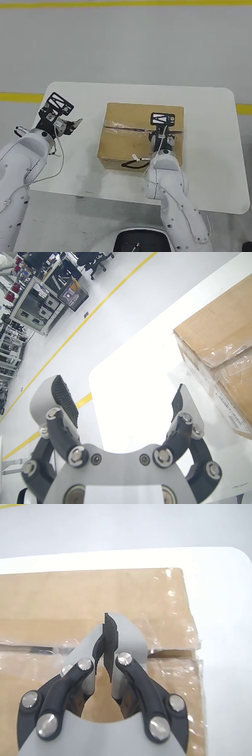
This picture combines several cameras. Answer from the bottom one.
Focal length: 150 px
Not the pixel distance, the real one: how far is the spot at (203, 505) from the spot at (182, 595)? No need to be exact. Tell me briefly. I get 205 centimetres.
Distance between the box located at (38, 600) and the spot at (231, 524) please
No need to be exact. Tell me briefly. Around 201 centimetres, point to point.
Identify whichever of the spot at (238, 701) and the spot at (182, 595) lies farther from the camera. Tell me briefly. The spot at (238, 701), by depth.
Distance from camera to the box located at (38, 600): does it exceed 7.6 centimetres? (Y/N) Y
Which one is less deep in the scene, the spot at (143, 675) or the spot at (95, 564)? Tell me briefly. The spot at (143, 675), it seems.
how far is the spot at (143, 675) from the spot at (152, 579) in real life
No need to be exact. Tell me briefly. 15 centimetres or so.
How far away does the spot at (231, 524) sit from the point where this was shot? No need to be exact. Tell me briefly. Around 146 centimetres.
